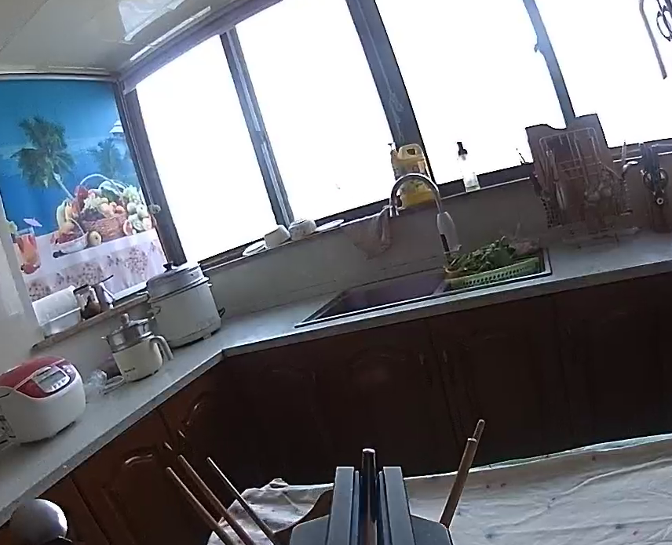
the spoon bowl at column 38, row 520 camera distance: 0.20 meters
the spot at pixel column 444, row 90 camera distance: 1.87 meters
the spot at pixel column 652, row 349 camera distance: 1.07 meters
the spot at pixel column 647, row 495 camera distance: 0.40 meters
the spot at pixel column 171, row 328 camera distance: 1.87 meters
